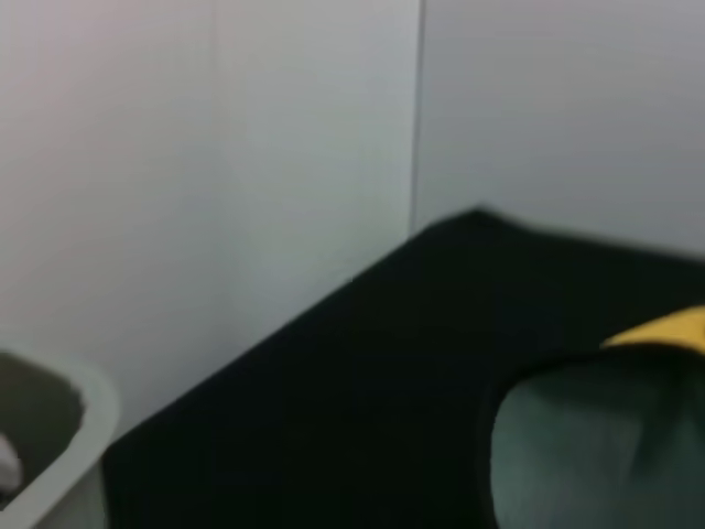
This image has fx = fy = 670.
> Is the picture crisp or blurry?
Blurry
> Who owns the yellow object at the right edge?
Can't tell from the photo
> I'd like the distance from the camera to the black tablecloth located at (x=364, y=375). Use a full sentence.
The camera is separated from the black tablecloth located at (x=364, y=375) by 0.587 metres.
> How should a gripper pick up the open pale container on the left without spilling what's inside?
Grip its rim and keep it level
